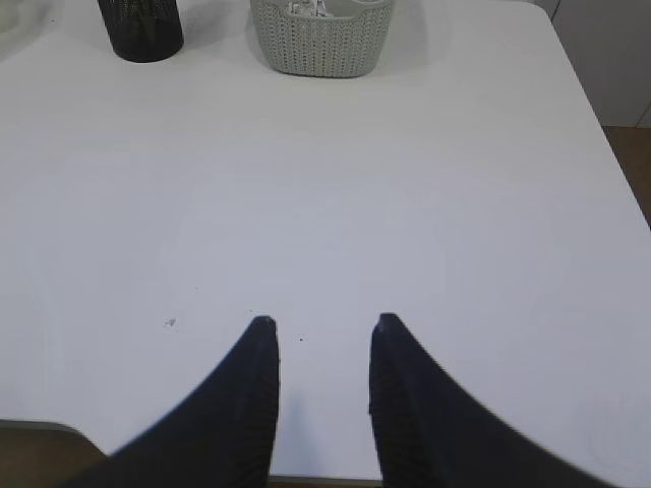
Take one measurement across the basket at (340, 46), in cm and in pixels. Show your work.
Real size ≈ 13.1 cm
Edge pixels: (258, 39), (385, 39)
Apparent size = 385 - 258 = 127 px
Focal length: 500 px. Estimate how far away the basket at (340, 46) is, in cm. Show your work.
Depth = focal length · real size / apparent size = 500 · 13.1 / 127 = 51.6 cm
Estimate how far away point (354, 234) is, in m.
0.413
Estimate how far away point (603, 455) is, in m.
0.312
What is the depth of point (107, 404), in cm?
32.4
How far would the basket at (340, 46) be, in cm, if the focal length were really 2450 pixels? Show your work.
Depth = focal length · real size / apparent size = 2450 · 13.1 / 127 = 252.7 cm
